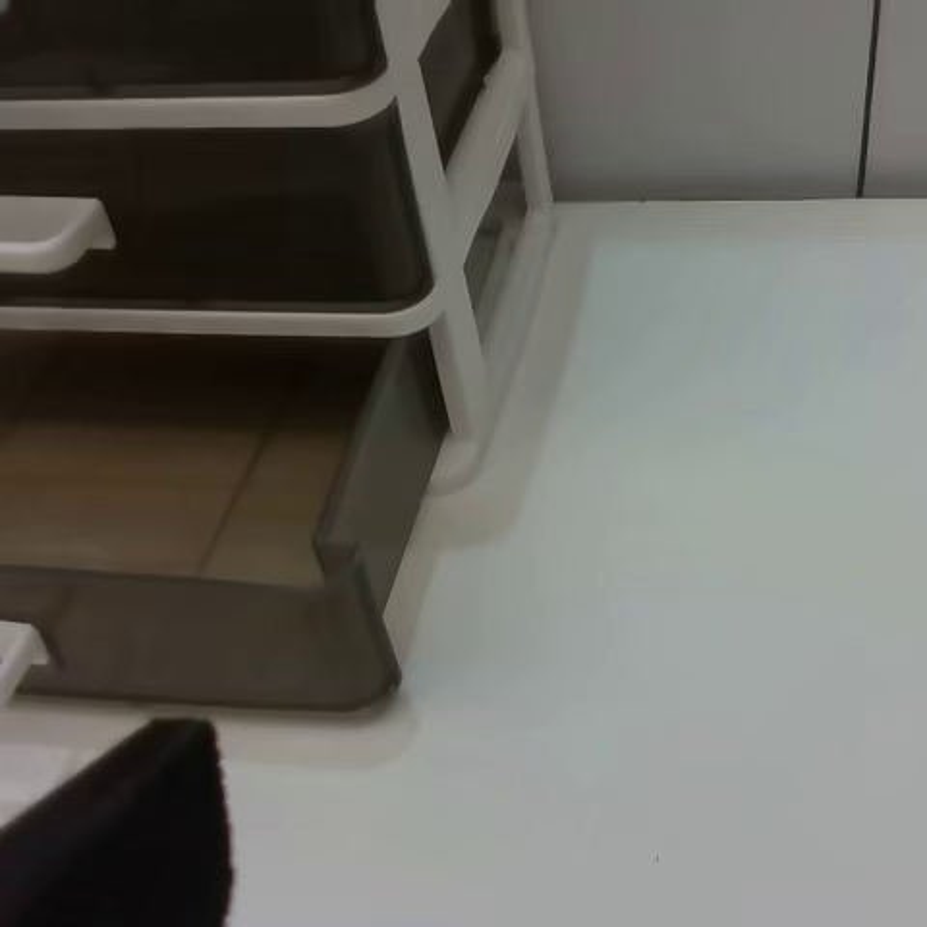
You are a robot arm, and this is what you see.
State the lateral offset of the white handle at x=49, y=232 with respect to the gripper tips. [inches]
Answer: 7.4 in left.
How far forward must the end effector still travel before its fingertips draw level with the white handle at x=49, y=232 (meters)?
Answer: 0.311 m.
